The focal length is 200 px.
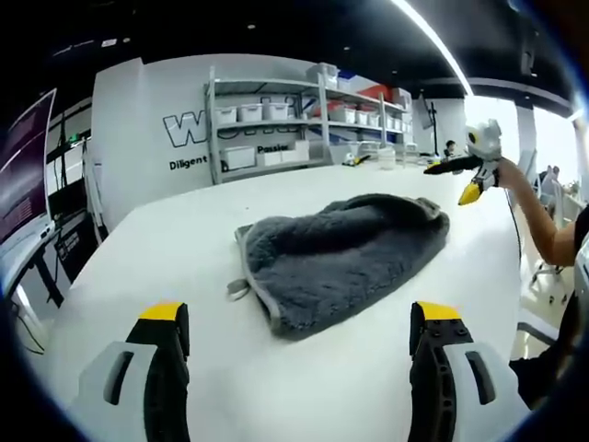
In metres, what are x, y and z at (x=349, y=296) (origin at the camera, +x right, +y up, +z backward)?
(0.049, -0.072, -0.173)

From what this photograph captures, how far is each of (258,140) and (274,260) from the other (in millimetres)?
2845

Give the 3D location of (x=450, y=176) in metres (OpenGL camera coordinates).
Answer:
(0.954, 0.275, -0.923)

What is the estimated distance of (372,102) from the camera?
320.7 cm

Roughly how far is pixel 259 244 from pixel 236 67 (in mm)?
3178

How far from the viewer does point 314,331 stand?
0.155 m

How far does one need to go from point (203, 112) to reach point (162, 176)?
1.029 meters

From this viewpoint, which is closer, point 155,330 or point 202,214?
point 155,330

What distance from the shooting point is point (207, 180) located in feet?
8.106

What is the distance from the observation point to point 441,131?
449.0 centimetres

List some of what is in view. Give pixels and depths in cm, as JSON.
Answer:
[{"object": "towel", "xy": [336, 258], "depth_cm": 22.7}]

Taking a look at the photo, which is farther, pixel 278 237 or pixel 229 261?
pixel 229 261

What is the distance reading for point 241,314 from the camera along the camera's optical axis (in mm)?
178

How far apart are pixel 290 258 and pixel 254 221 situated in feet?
0.699

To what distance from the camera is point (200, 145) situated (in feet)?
7.468

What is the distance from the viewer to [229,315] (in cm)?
17.6

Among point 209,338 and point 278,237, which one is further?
point 278,237

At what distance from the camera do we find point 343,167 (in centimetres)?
127.8
